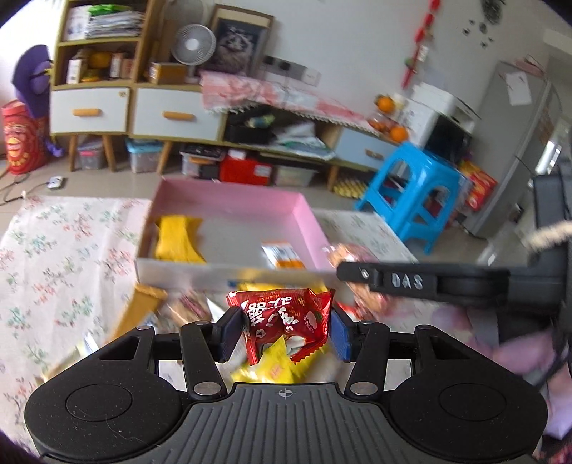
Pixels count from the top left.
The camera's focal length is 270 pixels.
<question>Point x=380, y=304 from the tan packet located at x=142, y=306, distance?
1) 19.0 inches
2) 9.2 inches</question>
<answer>2</answer>
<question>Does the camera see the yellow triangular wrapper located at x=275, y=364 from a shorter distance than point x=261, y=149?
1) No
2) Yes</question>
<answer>2</answer>
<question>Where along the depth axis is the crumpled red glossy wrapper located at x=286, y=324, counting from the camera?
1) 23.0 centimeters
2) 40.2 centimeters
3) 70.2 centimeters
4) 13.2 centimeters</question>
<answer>4</answer>
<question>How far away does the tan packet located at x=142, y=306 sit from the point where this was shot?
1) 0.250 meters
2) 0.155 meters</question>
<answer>1</answer>
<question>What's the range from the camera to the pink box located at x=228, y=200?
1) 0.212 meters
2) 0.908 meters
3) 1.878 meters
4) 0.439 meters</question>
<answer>4</answer>
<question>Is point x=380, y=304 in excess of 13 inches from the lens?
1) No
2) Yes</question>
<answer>1</answer>
